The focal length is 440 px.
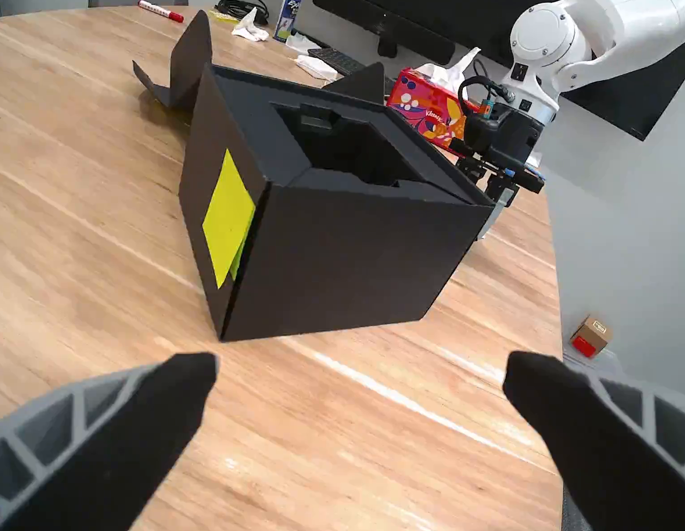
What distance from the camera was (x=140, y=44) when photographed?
2.712ft

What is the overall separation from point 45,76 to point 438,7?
1.02m

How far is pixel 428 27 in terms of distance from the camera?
3.927ft

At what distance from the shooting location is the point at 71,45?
70.7 cm

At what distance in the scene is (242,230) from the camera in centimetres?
29.9

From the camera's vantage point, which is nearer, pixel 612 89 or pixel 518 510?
pixel 518 510

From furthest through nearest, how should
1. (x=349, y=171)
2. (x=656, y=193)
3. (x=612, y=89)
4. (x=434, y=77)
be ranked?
(x=656, y=193), (x=612, y=89), (x=434, y=77), (x=349, y=171)

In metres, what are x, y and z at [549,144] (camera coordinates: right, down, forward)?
(0.674, -0.391, 1.345)

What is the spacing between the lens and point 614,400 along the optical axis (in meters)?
0.08

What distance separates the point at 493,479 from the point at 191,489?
236 millimetres

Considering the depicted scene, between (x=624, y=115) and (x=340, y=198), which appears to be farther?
(x=624, y=115)

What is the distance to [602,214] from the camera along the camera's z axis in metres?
1.40

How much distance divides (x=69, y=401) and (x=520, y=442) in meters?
0.40

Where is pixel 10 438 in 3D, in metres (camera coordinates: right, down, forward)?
(-0.053, 0.028, 0.063)

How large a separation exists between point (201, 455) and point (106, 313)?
0.451 ft

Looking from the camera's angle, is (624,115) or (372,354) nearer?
(372,354)

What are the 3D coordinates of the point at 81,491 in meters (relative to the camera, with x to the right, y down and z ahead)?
(-0.042, 0.036, 0.066)

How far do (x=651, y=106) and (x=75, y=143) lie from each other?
4.448 ft

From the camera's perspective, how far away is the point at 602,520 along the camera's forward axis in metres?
0.07

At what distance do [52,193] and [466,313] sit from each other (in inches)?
18.39

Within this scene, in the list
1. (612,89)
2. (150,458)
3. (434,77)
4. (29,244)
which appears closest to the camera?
(150,458)

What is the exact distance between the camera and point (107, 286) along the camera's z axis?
35.5 centimetres

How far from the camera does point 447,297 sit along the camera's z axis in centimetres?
52.7
